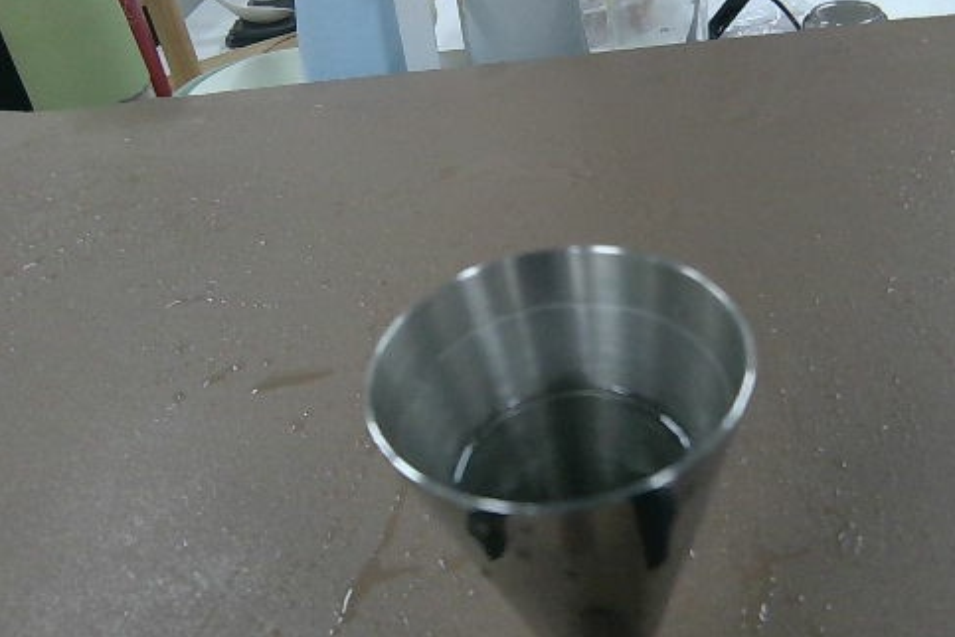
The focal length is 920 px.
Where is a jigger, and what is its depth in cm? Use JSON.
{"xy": [560, 398], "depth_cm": 13.6}
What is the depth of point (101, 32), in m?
0.548
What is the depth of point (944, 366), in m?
0.263
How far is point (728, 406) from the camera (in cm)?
11.2
